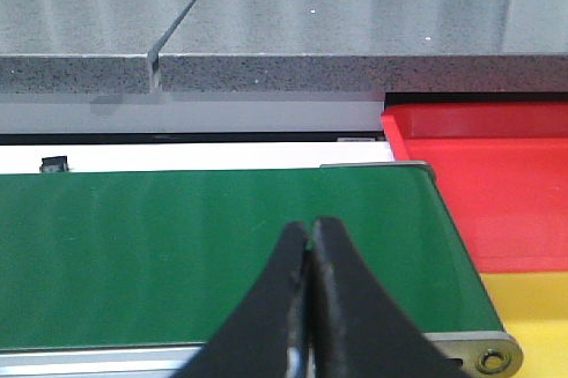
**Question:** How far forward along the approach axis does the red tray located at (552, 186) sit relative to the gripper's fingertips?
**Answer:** 13.4 inches

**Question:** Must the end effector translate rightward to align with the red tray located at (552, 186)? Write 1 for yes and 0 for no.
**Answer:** 1

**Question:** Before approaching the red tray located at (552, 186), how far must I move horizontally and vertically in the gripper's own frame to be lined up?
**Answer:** 8.0 inches right, 6.4 inches down

